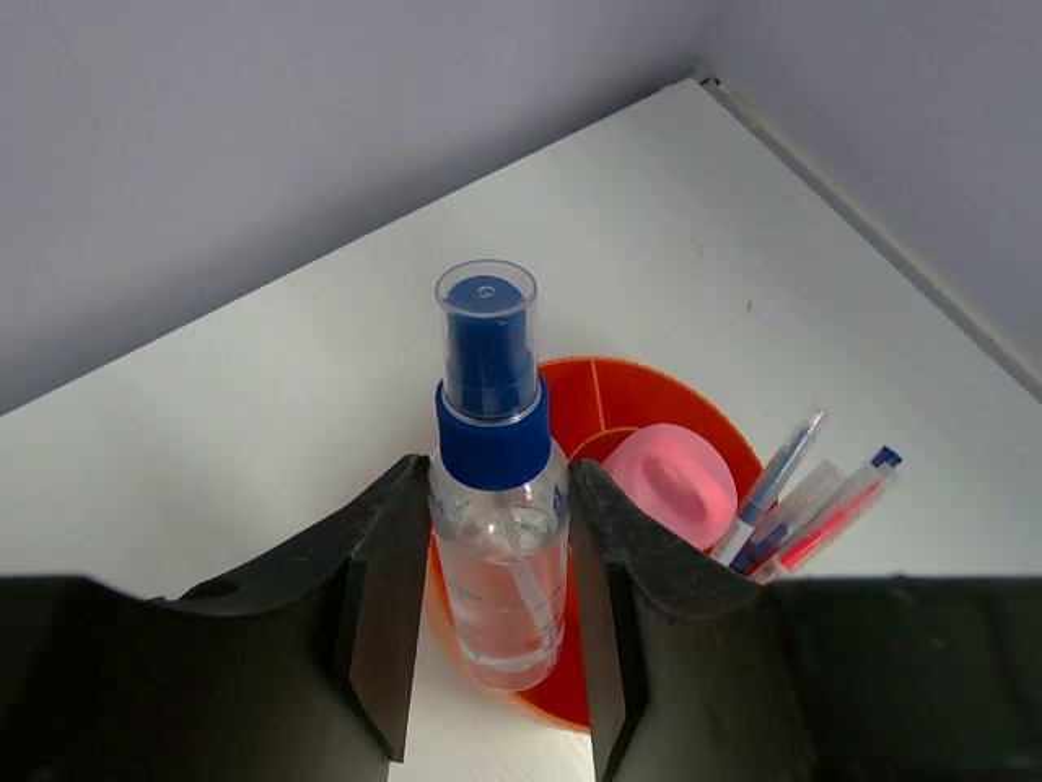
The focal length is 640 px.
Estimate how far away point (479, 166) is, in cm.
45.1
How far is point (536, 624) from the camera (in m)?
0.16
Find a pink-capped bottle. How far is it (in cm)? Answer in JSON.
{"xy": [671, 479], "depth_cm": 19.1}
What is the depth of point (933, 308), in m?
0.48
